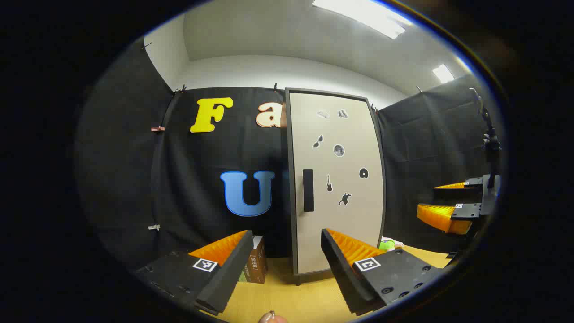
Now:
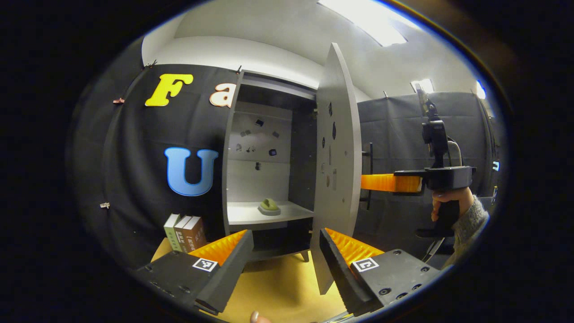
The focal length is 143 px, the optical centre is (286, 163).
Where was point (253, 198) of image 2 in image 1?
hidden
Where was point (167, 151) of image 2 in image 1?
[222, 176]
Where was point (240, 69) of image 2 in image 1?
[280, 87]
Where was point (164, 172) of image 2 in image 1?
[222, 195]
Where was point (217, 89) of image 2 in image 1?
[260, 109]
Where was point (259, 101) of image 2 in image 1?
hidden
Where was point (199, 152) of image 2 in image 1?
[255, 174]
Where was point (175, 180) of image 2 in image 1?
[233, 202]
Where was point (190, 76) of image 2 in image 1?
[229, 99]
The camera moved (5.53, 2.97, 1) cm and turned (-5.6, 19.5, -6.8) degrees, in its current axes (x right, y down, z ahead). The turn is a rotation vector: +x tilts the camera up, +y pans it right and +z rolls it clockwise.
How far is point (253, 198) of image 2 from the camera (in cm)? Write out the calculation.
Same point in image 1: hidden, so can't triangulate
Depth: about 76.1 cm
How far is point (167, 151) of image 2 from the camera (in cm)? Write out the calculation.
Same point in image 1: (222, 176)
Lens distortion: too large to triangulate
Depth: about 63.7 cm
